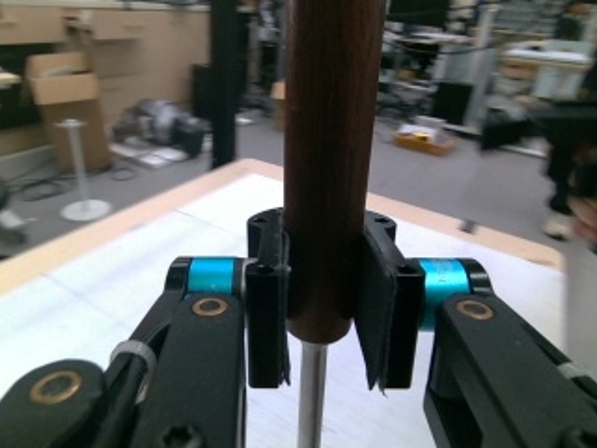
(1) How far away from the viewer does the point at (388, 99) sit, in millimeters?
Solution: 3960 mm
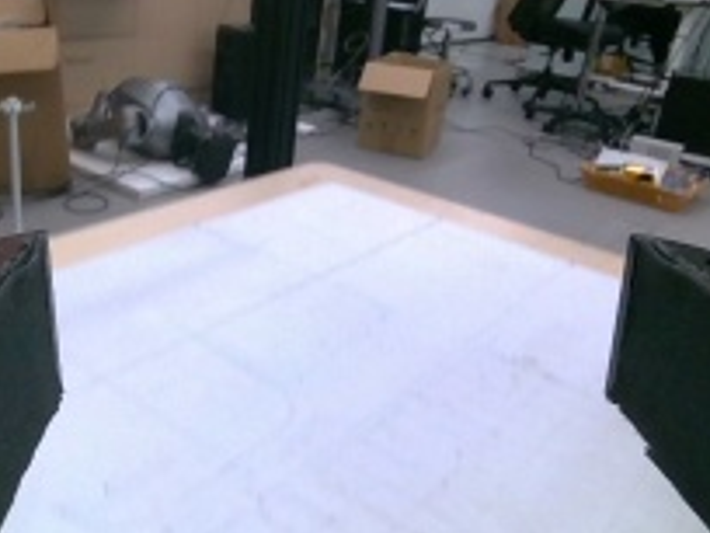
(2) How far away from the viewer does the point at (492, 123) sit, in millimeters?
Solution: 3953 mm
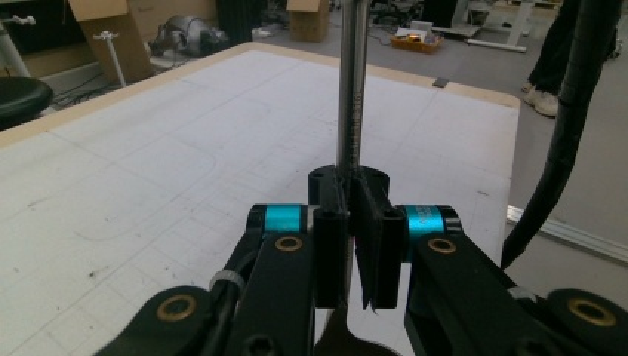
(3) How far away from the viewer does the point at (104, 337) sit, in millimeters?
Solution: 199 mm
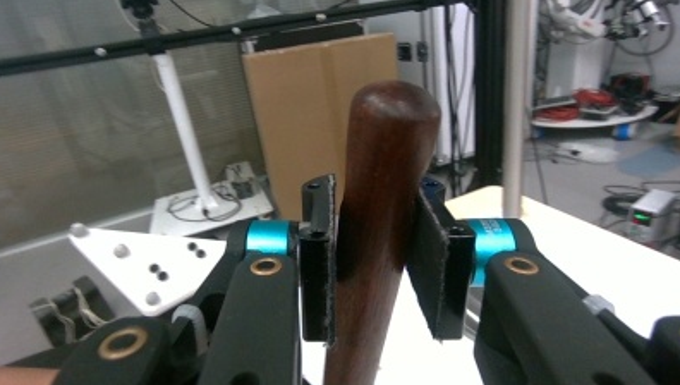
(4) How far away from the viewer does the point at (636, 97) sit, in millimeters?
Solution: 2672 mm
